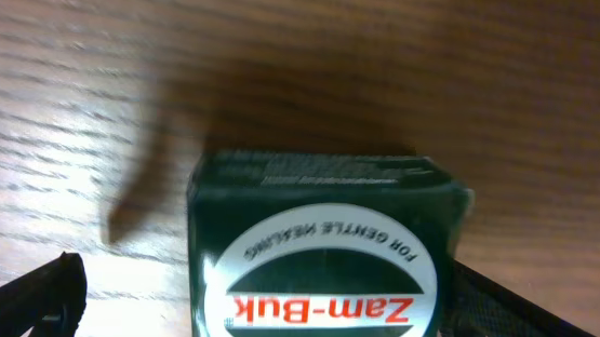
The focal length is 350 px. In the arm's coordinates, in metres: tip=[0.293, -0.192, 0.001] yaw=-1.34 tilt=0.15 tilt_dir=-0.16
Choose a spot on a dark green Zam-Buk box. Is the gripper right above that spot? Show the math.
Dark green Zam-Buk box: at (323, 231)
Where the gripper would land: (256, 284)
Offset right in the picture ≈ 0.014 m
Offset up in the picture ≈ 0.023 m
Picture right, in the arm's axes = (cos(yaw), sin(yaw)) = (cos(-1.34), sin(-1.34)) = (0.229, -0.973)
Picture up, in the arm's axes = (-sin(yaw), cos(yaw)) = (0.973, 0.229)
Move = offset right × picture right + offset up × picture up = 0.014 × (0.229, -0.973) + 0.023 × (0.973, 0.229) = (0.026, -0.008) m
Target = tip + move = (0.293, -0.192) + (0.026, -0.008) = (0.319, -0.200) m
Distance to move = √(0.026² + (-0.008)²) = 0.027 m
Lined up (within 0.02 m)? 0.027 ≥ 0.02, so no
